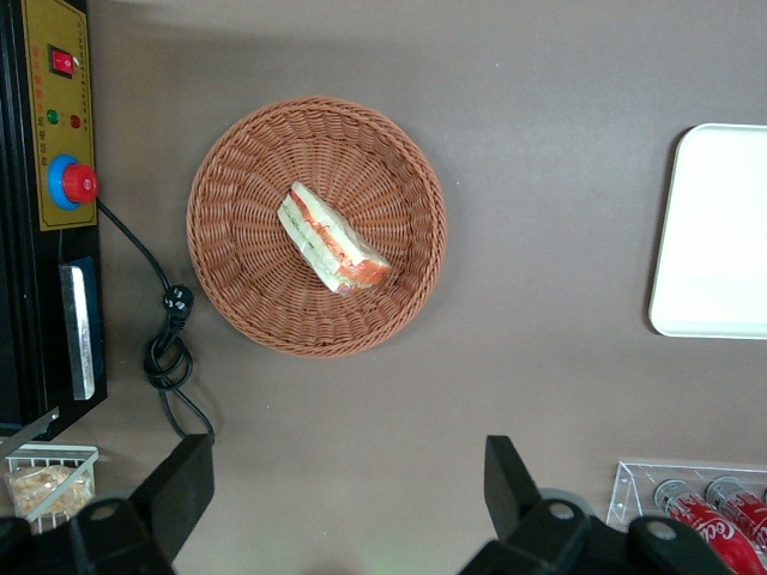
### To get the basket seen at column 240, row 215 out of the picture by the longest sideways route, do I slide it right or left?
right

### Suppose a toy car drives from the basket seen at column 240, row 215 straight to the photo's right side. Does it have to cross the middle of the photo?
yes

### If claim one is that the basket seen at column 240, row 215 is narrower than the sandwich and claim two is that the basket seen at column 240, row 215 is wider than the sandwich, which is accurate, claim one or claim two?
claim two

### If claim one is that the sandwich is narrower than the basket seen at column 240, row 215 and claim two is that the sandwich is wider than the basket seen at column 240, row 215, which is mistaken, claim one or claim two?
claim two

